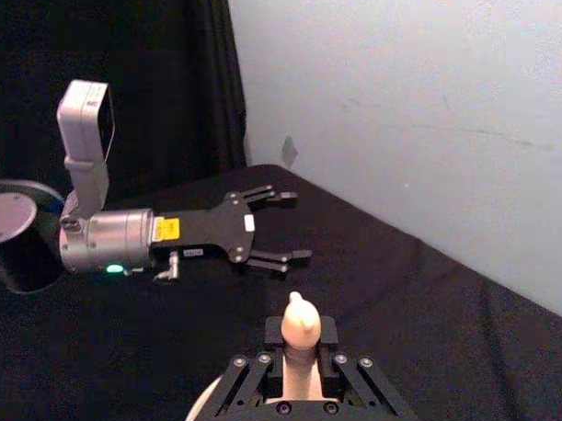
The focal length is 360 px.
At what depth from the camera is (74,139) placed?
0.231 meters

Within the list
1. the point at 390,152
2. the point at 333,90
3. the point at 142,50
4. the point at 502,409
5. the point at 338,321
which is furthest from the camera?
the point at 142,50

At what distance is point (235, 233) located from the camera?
1.127 ft

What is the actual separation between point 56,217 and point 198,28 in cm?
68.2

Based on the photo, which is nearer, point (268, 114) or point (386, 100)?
point (386, 100)

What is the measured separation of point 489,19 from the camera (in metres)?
0.373

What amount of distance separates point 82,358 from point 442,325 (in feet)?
1.264

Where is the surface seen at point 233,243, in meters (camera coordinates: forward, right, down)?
(0.336, -0.044, 0.030)

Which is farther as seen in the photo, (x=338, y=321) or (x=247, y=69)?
(x=247, y=69)

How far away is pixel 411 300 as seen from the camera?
426mm

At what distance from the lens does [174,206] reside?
71.1 centimetres

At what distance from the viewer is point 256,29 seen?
0.778 m

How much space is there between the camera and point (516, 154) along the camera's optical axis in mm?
390

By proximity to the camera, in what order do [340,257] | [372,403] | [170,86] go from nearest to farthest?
1. [372,403]
2. [340,257]
3. [170,86]

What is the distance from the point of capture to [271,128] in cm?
85.0

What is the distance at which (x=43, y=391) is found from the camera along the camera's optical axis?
1.119ft

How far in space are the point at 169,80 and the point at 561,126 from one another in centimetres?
80.0

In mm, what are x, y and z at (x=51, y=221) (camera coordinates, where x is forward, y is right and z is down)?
(321, -204, 9)

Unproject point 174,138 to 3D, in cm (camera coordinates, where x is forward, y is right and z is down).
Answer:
(94.2, -27.7, -18.8)

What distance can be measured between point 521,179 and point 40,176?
923mm

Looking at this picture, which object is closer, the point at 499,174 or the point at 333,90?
the point at 499,174

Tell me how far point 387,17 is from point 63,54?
66.8cm

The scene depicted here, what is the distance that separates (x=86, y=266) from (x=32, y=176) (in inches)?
25.39
